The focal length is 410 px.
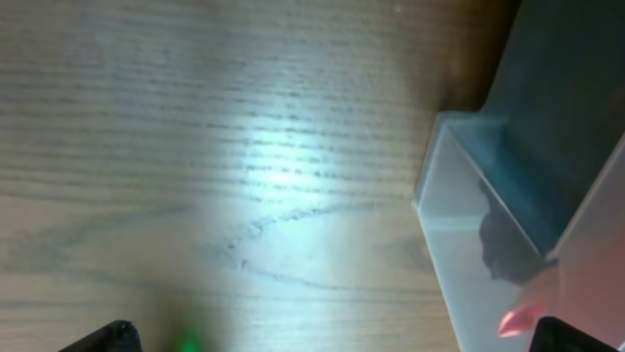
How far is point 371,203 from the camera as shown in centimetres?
21.8

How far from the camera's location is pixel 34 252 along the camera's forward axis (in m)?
0.21

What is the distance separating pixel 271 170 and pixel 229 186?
2.2 centimetres

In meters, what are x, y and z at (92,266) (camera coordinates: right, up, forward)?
(-0.117, -0.048, 0.220)

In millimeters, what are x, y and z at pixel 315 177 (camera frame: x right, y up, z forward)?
(2, -1, 204)

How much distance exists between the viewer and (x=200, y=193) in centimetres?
20.1

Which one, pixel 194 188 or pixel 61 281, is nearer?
pixel 194 188

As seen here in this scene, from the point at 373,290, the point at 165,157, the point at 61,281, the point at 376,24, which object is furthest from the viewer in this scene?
the point at 373,290

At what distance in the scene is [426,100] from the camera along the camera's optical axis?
0.19m

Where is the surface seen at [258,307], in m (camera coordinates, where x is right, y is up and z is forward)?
(-0.034, -0.083, 0.258)

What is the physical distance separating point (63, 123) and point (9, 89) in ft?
0.07

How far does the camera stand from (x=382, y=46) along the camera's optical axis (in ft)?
0.56

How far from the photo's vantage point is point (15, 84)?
16.0 cm

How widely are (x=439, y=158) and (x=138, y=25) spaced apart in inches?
5.49

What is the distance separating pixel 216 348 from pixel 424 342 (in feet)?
0.52

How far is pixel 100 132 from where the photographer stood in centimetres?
17.6

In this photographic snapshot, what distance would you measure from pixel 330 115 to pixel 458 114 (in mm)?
60

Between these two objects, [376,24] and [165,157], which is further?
[165,157]

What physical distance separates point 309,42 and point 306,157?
0.05 metres

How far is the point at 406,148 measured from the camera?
20.0 centimetres

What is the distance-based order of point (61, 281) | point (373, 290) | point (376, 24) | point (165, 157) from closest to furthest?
point (376, 24), point (165, 157), point (61, 281), point (373, 290)

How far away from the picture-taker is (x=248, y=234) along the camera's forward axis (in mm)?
221
